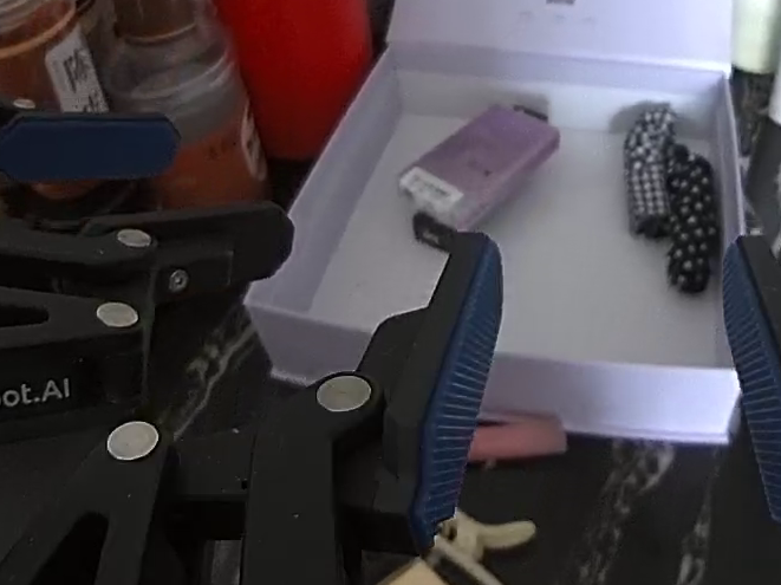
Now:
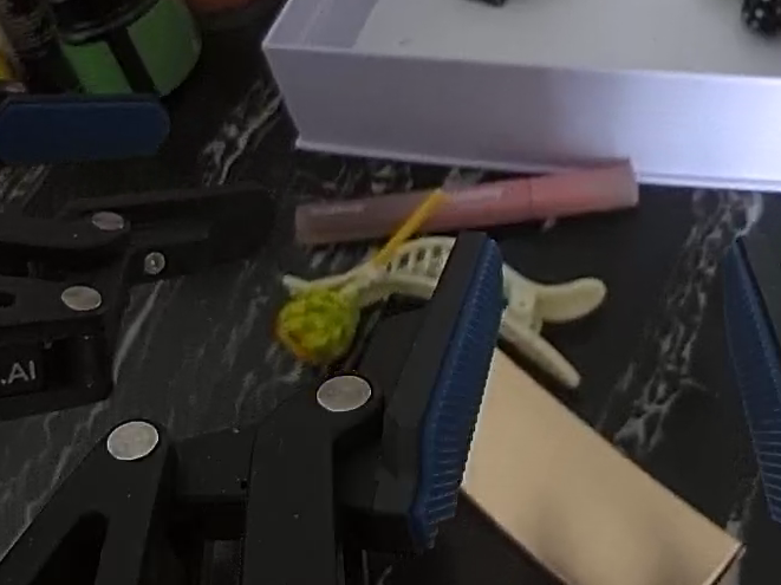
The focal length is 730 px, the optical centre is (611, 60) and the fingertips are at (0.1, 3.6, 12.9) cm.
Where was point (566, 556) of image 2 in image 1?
out of view
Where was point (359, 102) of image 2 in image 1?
[315, 358]
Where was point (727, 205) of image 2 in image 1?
[642, 453]
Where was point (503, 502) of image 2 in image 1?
out of view
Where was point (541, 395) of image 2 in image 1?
out of view
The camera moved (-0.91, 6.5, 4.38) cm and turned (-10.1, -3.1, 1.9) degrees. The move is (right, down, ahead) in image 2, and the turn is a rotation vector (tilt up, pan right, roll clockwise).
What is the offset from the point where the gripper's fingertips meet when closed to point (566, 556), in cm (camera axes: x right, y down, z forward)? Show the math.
Match in image 1: out of view, so can't triangulate
Estimated depth ≈ 14.1 cm
Right of the camera ≈ -1.0 cm
Down from the camera ≈ 11.5 cm
Offset = (right, down, depth) - fingertips = (-1.0, 11.5, 14.1) - (0.1, 3.6, 12.9) = (-1.1, 7.9, 1.2) cm
Between the fingers? no
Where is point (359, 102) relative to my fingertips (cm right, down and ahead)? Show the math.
Match in image 1: (315, 358)
Lens distortion: too large to triangulate
Estimated depth ≈ 26.9 cm
Right of the camera ≈ -9.7 cm
Down from the camera ≈ 1.6 cm
Offset = (right, down, depth) - fingertips = (-9.7, 1.6, 26.9) - (0.1, 3.6, 12.9) = (-9.8, -2.0, 14.0) cm
Between the fingers? no
